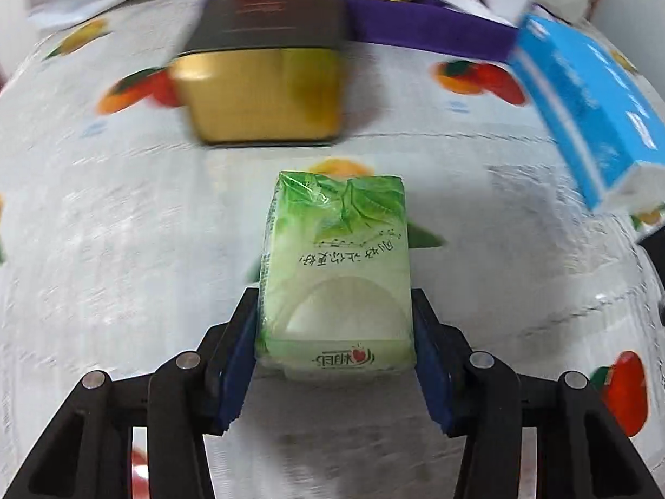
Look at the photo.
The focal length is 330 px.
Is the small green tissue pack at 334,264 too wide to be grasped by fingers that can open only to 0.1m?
no
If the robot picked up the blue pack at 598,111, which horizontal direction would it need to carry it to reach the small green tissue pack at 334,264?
left
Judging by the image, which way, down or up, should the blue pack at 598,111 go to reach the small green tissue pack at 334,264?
down
